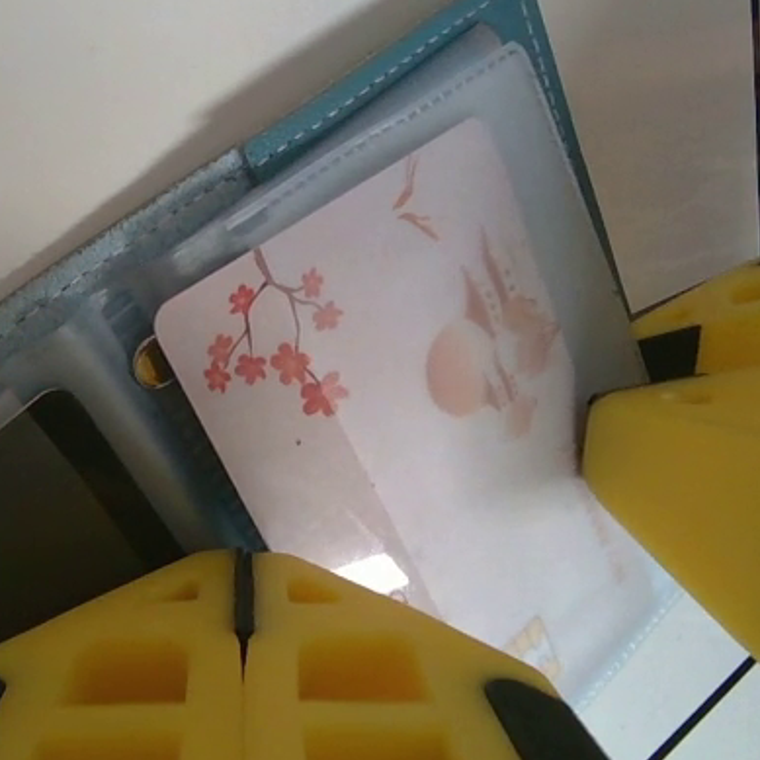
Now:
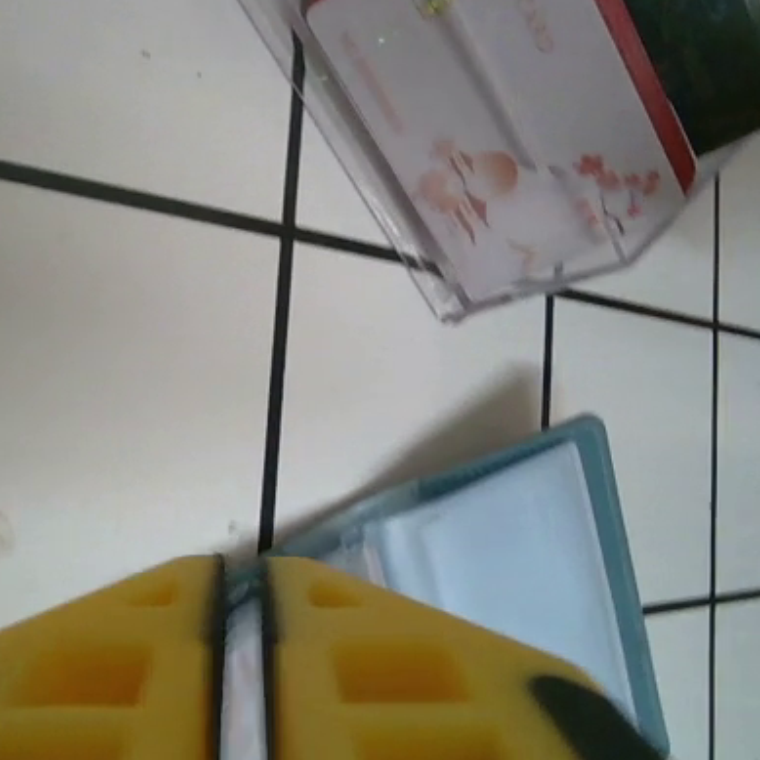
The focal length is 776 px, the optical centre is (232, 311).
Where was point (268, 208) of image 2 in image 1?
out of view
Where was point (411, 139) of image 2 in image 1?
out of view
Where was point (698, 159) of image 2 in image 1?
out of view
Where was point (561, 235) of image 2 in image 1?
out of view
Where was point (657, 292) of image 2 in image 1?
out of view
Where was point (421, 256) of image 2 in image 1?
out of view
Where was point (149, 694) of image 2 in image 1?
on the gripper
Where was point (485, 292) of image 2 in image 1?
out of view
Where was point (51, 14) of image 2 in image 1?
out of view
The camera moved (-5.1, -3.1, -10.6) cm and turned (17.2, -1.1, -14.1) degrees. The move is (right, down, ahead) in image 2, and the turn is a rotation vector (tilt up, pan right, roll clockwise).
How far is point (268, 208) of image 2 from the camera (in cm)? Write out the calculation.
Match in image 1: out of view, so can't triangulate
Depth ≈ 18.2 cm
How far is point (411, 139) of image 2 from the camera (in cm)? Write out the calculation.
Match in image 1: out of view, so can't triangulate
Depth ≈ 18.8 cm
